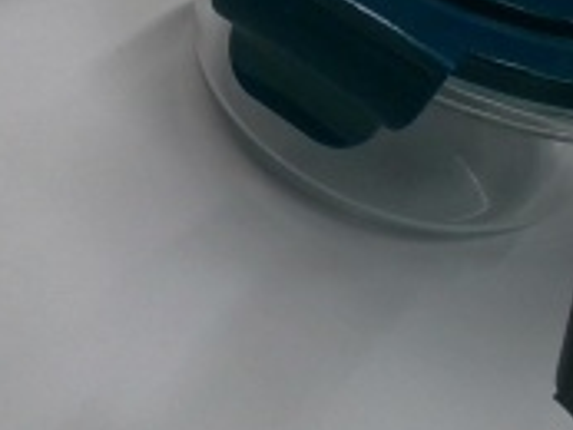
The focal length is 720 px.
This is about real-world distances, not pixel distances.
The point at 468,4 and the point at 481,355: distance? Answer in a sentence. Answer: I get 8.3 cm.
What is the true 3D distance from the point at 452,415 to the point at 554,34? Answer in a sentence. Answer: I'd say 8.5 cm.
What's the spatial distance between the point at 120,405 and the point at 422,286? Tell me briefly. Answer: Close to 8.8 cm.
